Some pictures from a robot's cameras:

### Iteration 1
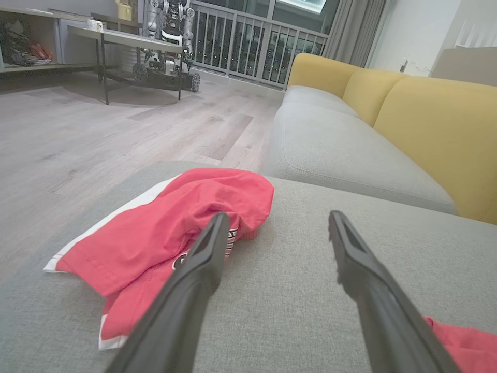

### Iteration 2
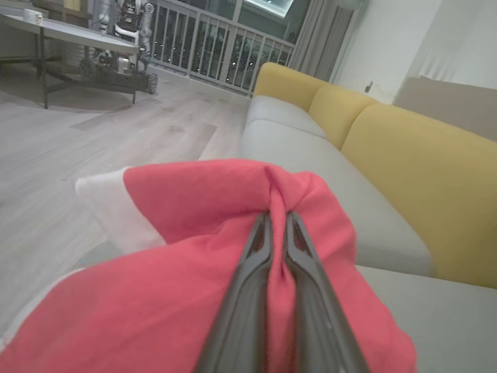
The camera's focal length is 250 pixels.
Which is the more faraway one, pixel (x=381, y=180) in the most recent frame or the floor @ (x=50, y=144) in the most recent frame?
floor @ (x=50, y=144) in the most recent frame

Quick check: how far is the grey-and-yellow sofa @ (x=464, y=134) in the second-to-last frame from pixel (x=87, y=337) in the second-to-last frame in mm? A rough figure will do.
1045

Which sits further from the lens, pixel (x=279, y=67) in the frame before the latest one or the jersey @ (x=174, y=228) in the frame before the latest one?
pixel (x=279, y=67) in the frame before the latest one

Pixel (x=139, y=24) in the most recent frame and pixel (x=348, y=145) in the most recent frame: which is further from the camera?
pixel (x=139, y=24) in the most recent frame

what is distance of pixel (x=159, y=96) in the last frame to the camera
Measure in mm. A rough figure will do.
2740

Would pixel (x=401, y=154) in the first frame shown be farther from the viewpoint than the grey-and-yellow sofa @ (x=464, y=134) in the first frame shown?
Yes

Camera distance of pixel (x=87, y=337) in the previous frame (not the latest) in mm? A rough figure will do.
197

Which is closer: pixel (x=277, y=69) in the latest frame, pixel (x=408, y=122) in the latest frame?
pixel (x=408, y=122) in the latest frame

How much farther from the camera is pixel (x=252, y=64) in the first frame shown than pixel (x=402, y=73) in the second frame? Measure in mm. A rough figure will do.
2124

